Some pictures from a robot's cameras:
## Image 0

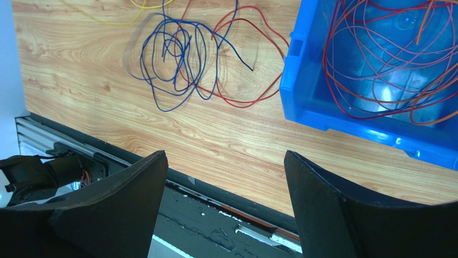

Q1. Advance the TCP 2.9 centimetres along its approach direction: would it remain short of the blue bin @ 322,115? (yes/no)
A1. Yes.

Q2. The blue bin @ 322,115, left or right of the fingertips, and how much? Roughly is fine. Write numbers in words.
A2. Nine centimetres right.

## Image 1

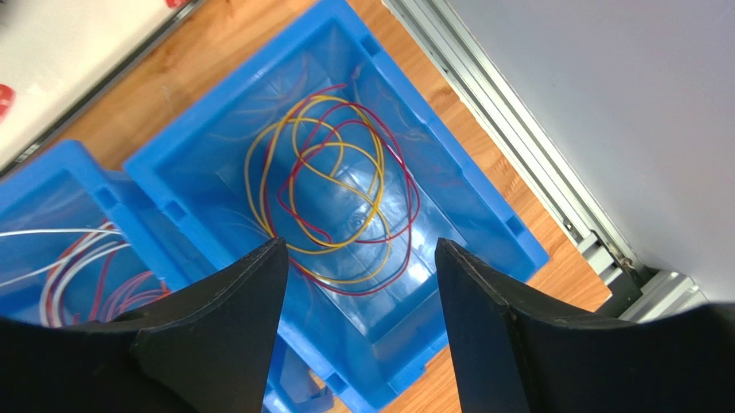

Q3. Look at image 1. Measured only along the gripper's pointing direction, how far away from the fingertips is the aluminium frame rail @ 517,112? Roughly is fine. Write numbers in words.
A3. Twenty-three centimetres.

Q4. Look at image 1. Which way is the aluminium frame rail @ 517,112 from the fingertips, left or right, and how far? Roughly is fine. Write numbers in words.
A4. Sixteen centimetres right.

